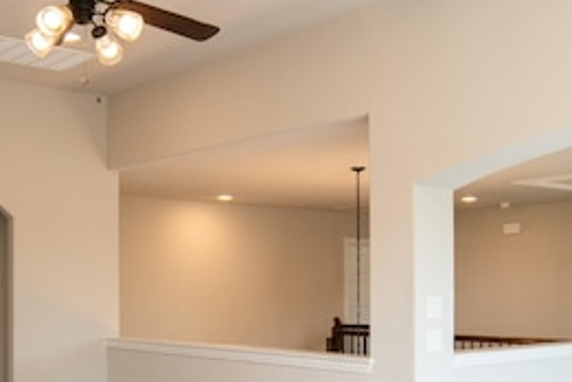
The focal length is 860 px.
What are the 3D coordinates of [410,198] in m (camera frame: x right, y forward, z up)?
(0.64, 4.47, -0.05)

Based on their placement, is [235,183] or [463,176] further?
[235,183]

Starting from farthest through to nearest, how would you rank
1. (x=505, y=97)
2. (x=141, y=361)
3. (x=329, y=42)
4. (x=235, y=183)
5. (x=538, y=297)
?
(x=538, y=297) > (x=235, y=183) > (x=141, y=361) > (x=329, y=42) > (x=505, y=97)

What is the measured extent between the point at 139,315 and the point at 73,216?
245 centimetres

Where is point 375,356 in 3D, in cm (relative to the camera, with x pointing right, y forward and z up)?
(48, 455, -89)

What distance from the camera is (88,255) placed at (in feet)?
21.9

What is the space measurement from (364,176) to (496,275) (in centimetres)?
348

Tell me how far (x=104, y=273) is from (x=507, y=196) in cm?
470

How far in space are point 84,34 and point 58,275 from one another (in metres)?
2.12

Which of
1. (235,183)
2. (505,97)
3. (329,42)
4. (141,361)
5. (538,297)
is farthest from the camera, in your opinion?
(538,297)

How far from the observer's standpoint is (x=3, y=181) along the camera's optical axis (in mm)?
6295

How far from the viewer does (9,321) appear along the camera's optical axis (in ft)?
20.6

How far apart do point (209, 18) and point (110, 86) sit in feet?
5.94

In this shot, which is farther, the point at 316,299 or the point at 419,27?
the point at 316,299

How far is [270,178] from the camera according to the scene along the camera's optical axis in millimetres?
7728

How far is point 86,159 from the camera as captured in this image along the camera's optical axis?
6754mm

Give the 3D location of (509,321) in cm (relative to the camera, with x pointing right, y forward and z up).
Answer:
(272, 1038, -159)

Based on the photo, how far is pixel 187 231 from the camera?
9.32 m

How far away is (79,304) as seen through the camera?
6.58 metres

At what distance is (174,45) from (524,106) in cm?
235

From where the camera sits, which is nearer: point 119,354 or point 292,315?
point 119,354

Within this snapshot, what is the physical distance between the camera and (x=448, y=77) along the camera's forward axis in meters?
4.39

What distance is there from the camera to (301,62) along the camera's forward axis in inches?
205
